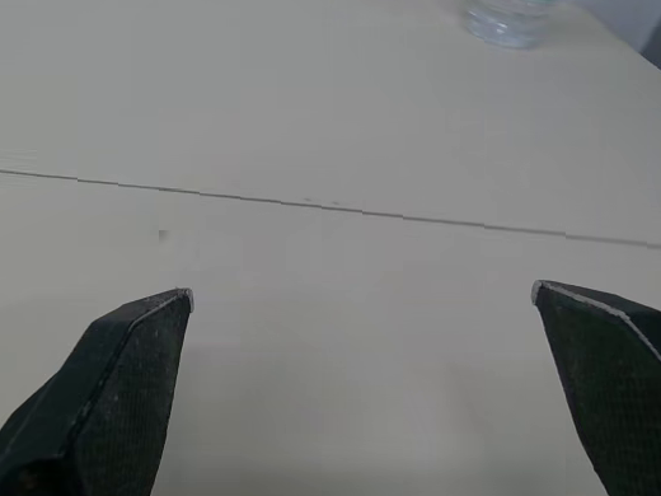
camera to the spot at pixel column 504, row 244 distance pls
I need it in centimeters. 19.5 cm.
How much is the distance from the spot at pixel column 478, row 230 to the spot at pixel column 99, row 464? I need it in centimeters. 16.7 cm.
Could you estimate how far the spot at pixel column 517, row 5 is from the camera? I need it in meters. 0.360 m.
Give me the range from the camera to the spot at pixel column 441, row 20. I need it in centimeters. 40.9 cm.
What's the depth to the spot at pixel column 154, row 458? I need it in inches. 3.1 in.
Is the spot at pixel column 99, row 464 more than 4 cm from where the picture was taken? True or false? True.
